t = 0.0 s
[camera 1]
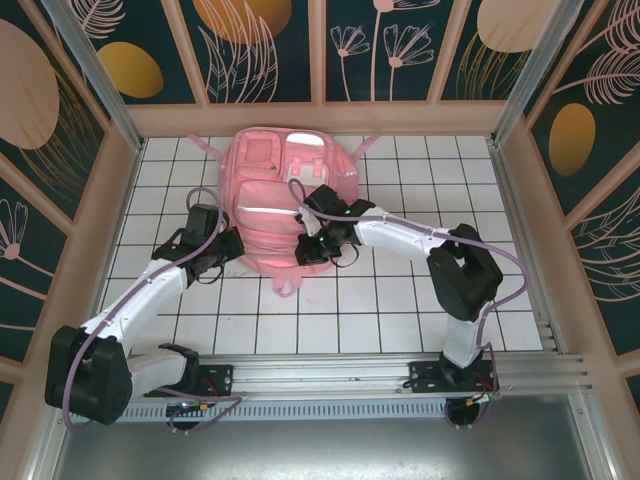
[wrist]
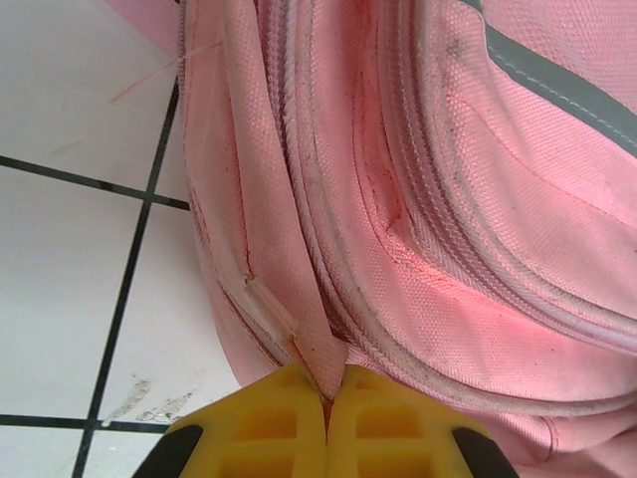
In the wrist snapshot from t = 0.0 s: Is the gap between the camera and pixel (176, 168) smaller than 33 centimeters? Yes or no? Yes
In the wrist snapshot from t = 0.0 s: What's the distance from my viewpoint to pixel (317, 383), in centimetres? 7.8 centimeters
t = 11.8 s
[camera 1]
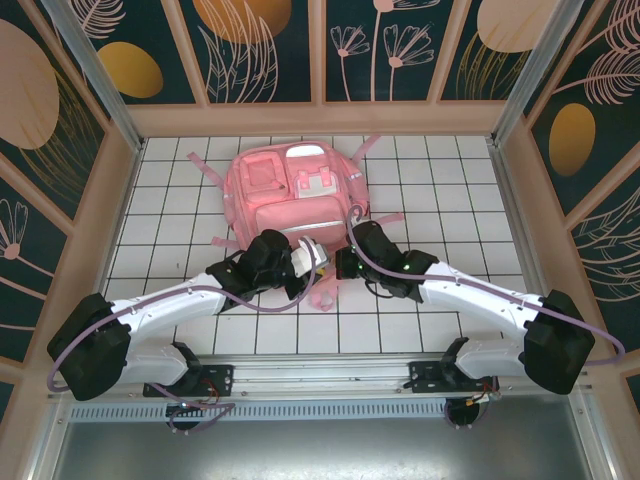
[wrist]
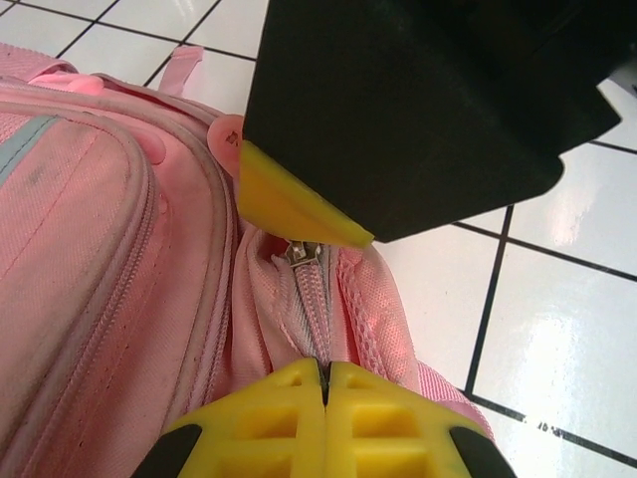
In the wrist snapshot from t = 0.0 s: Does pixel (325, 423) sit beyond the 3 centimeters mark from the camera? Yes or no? Yes
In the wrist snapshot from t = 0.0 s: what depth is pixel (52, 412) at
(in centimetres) 15.9 centimeters
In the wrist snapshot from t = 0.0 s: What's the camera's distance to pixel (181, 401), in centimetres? 17.7 centimeters
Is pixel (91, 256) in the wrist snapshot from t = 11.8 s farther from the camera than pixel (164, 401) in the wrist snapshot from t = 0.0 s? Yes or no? No
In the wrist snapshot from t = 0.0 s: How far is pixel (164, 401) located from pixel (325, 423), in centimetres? 13.6 centimeters
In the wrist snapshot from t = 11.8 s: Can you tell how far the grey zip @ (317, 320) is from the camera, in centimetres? 9.9 centimeters
